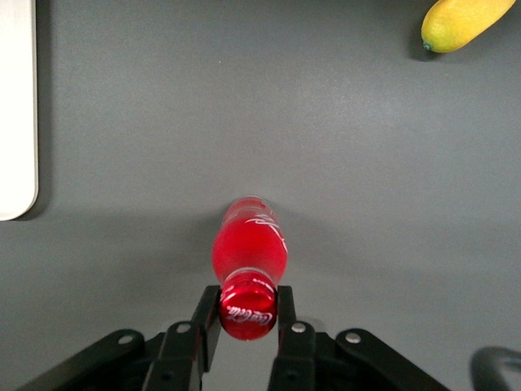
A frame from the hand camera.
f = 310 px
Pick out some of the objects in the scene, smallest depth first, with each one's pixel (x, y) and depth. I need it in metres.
yellow mango: [448, 25], 0.270 m
white tray: [18, 99], 0.293 m

